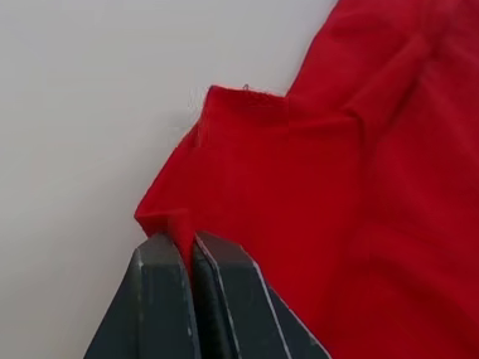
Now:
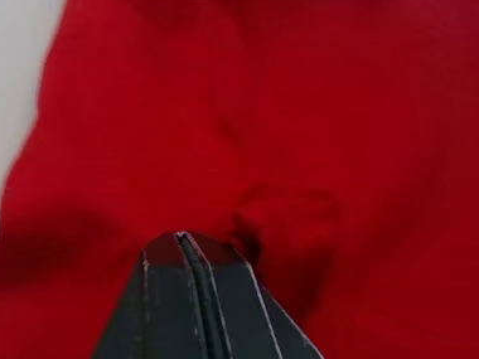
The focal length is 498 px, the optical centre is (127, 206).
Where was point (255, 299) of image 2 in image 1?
on the gripper
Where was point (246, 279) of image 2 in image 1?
on the gripper
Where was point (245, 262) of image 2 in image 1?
on the gripper
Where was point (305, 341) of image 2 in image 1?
on the gripper
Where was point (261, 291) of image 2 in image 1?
on the gripper
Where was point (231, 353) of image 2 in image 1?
on the gripper
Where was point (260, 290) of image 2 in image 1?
on the gripper
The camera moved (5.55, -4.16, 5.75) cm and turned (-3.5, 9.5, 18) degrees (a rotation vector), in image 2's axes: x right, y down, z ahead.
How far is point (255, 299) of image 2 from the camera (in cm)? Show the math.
Match in image 1: it moves with the camera, so can't triangulate
Estimated depth ~ 6.8 cm
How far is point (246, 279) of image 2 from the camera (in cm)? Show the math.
Match in image 1: it moves with the camera, so can't triangulate
Estimated depth ~ 7.1 cm
